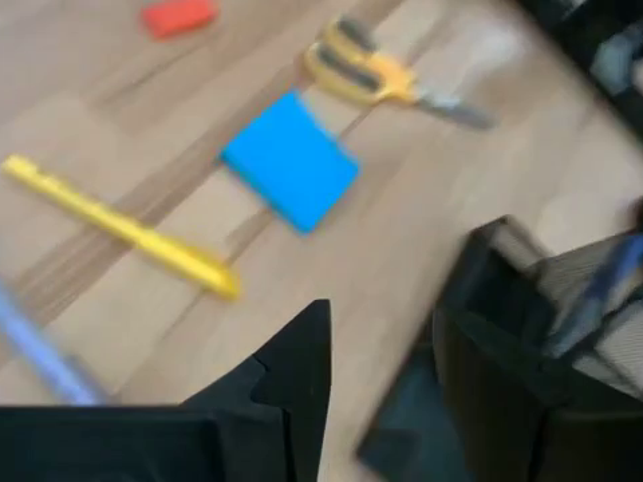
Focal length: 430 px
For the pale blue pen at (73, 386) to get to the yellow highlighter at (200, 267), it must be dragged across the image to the right.
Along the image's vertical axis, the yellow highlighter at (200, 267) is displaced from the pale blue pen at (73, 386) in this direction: up.
